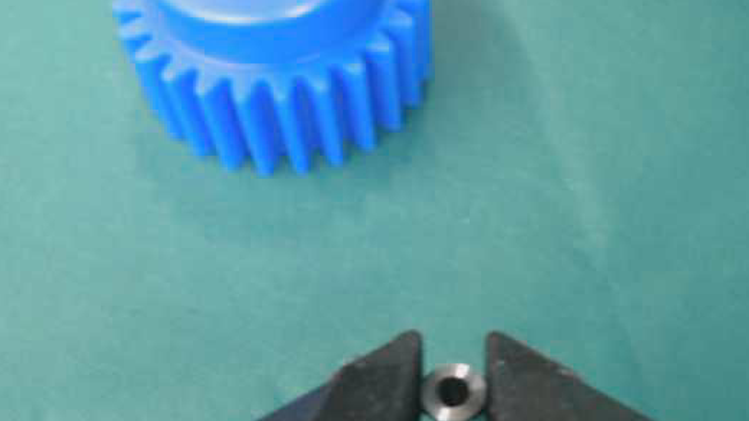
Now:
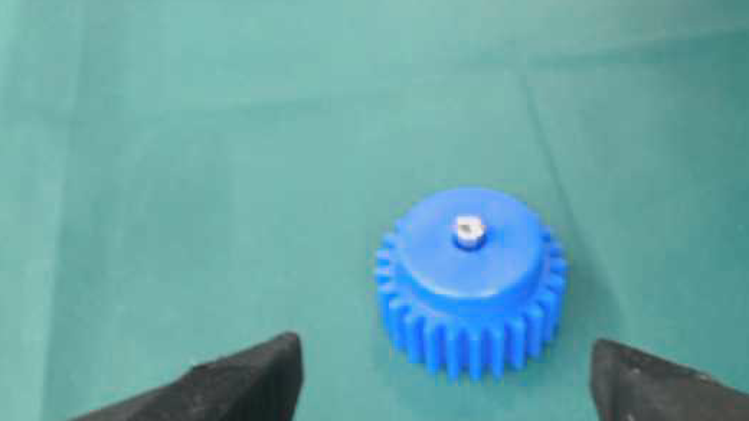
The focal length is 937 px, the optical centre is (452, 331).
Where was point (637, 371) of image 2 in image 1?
on the gripper
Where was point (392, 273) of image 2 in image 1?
[141, 4]
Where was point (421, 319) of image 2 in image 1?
[190, 74]
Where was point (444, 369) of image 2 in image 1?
[248, 160]
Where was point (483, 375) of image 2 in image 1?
[312, 164]
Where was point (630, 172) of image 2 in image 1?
out of view
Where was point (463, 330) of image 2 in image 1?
[260, 86]
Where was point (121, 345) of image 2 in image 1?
out of view
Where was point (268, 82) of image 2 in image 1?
out of view
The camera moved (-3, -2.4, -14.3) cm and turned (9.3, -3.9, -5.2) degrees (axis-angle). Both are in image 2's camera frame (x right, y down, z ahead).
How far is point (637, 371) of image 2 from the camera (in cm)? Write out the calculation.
In image 1: it moves with the camera, so can't triangulate
Depth by eye ~ 13.6 cm
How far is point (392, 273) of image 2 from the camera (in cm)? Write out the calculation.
In image 1: (141, 4)
Lens distortion: small
Without the rotation = (141, 4) rotated by (-9.3, 3.9, 5.2) degrees = (244, 149)
Parallax in x = 244 - 392 = -148 px
Pixels from centre = 244 - 452 = -208 px
Depth = (focal length * move right - pixels from centre * move ahead) / parallax = (937 * (-3) - (-208) * (-14.3)) / (-148) = (-2811 - 2974.4) / (-148) = -5785.4 / (-148) = 39.1 cm
